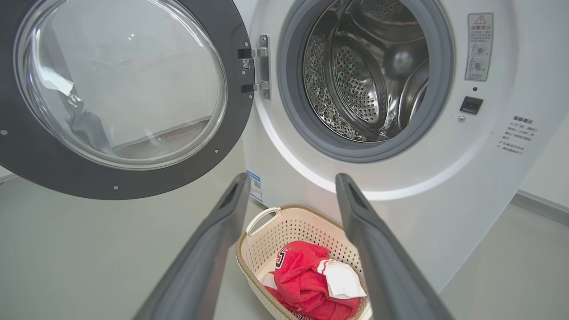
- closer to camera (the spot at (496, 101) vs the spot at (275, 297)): the spot at (496, 101)
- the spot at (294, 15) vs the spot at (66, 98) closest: the spot at (66, 98)
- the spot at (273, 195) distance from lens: 66.6 cm
